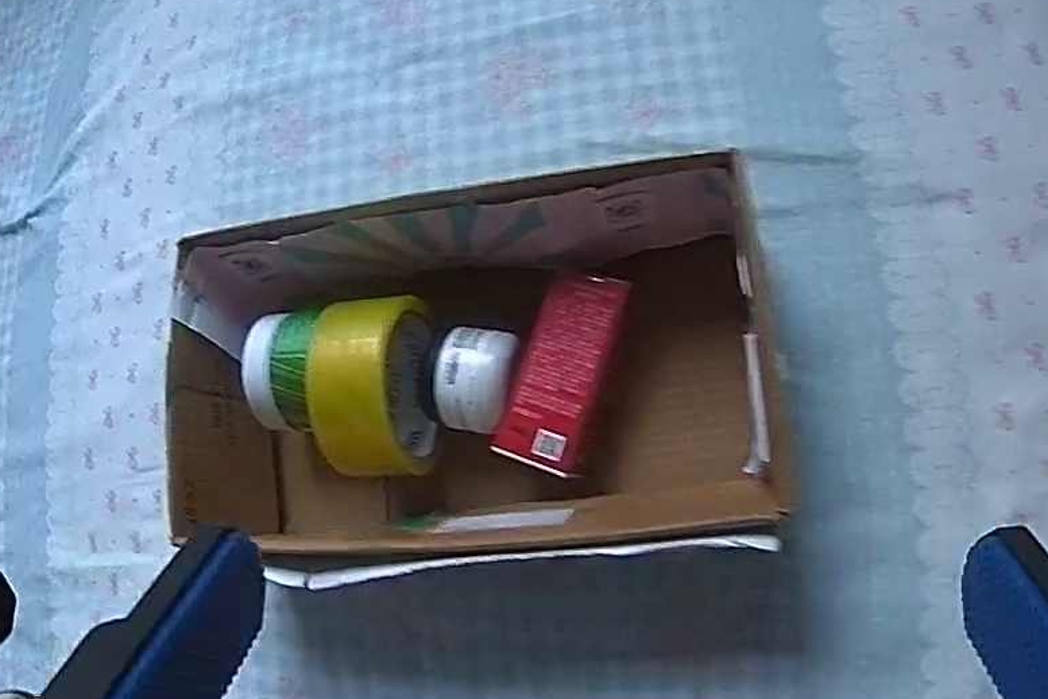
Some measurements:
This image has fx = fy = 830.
> how long the red carton is? (in m) Leave out the unit.
0.097
> How wide does the hand have to open to take the red carton? (in m) Leave out the unit.
0.043
> Please report the distance between the lens and the red carton. (in m) Leave out the unit.
0.400
